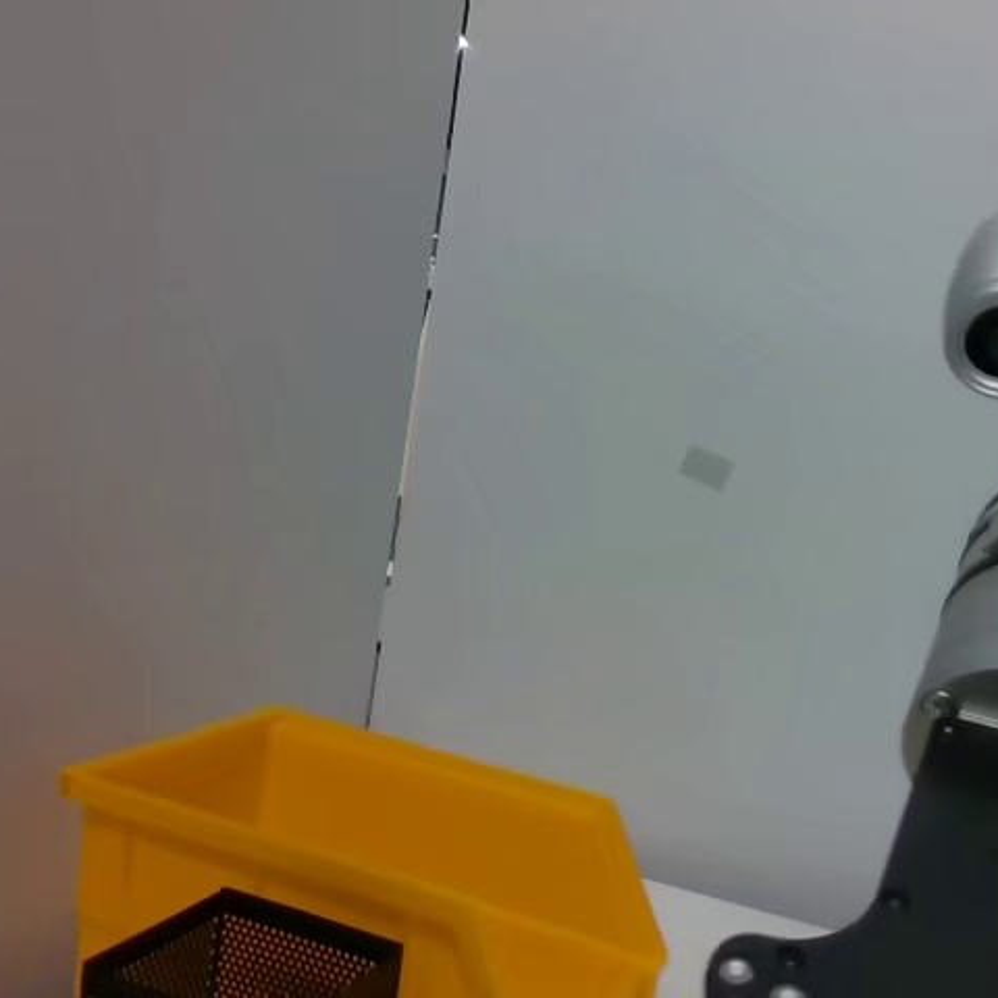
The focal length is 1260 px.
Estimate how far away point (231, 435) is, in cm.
64.6
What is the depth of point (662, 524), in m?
0.802
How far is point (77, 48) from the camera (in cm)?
50.4
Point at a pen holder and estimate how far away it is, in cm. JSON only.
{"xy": [233, 959], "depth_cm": 43.5}
